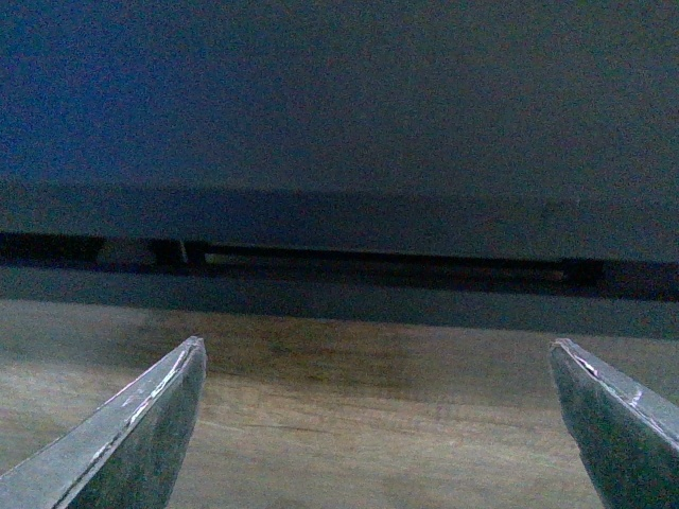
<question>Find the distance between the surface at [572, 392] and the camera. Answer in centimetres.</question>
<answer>The depth is 9.2 centimetres.</answer>
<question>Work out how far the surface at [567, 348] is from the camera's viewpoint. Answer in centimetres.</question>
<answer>9.6 centimetres or so.</answer>
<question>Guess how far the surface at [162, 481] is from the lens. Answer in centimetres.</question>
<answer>Roughly 8.2 centimetres from the viewpoint.</answer>
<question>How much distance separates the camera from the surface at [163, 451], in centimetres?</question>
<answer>Roughly 8.2 centimetres.</answer>
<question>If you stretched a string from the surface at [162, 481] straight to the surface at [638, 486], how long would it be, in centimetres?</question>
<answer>approx 8.9 centimetres</answer>
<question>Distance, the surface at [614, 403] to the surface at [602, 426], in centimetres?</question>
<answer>About 0.7 centimetres, straight-line.</answer>
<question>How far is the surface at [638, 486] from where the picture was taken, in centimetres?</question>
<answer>I'd say 7.5 centimetres.</answer>
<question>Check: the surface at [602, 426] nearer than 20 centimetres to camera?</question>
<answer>yes</answer>
